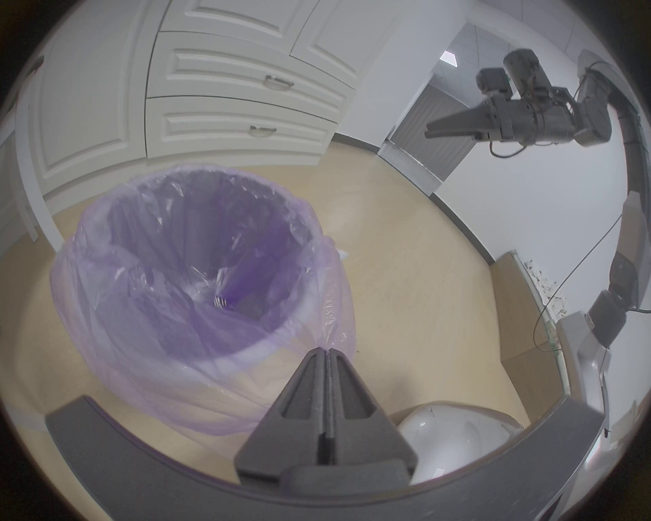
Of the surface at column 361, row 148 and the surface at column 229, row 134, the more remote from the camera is the surface at column 361, row 148.
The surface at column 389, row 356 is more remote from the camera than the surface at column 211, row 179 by 23.1 cm.
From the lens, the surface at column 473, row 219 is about 158.9 cm away.
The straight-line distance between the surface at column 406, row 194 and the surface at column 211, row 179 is 160.1 cm.
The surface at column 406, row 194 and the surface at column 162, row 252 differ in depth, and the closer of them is the surface at column 162, row 252.
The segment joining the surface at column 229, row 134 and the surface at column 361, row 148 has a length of 189.5 cm.
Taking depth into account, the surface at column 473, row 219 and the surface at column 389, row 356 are 205.3 cm apart.
